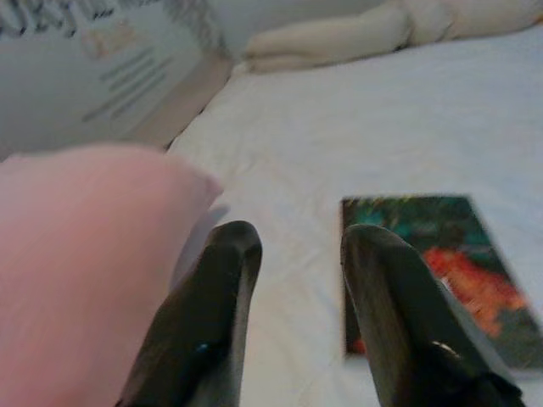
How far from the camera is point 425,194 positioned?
0.443 m

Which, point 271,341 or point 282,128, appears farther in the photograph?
point 282,128

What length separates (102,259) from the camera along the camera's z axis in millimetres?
248

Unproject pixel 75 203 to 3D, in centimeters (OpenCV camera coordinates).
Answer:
(-15.8, 0.1, 27.7)

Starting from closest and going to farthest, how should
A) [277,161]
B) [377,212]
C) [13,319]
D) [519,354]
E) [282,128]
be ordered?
[13,319], [519,354], [377,212], [277,161], [282,128]

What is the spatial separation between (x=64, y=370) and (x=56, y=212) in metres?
0.119

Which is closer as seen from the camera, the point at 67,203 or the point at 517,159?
the point at 67,203

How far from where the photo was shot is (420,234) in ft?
1.207

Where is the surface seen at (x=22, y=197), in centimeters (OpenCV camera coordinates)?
(-20.3, -0.3, 28.1)

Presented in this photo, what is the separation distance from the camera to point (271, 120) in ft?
2.487

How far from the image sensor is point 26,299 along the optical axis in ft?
0.675

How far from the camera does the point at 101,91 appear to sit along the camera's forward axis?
2.026 feet

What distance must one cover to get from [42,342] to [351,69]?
94.2 centimetres

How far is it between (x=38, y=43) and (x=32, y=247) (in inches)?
16.78

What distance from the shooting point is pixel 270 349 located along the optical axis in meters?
0.292

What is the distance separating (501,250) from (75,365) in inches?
14.79

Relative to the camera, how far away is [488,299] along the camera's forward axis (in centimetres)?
29.1

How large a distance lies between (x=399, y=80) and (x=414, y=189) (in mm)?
468

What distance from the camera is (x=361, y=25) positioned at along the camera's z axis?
1003mm

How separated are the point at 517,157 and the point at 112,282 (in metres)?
0.515

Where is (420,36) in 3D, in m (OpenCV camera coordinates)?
(0.432, -0.490, 1.022)

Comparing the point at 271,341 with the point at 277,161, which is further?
the point at 277,161

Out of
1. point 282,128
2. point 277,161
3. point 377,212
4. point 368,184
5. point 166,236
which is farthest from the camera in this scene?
point 282,128
